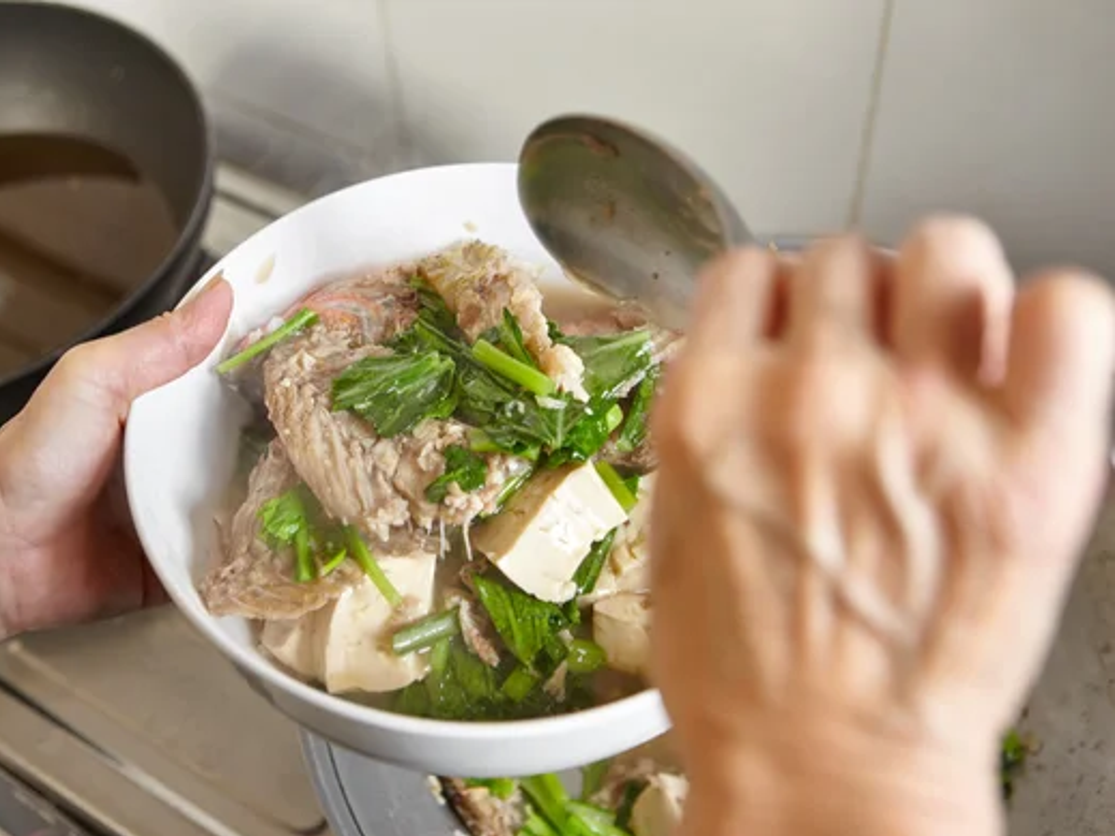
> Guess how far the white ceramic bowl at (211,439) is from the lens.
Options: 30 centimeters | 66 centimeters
66 centimeters
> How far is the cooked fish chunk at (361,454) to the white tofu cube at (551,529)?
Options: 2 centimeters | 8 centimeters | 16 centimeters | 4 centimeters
8 centimeters
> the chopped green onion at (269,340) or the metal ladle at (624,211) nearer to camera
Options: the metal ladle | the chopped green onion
the metal ladle
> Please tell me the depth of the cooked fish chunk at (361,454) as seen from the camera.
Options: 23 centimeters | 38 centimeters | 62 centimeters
62 centimeters
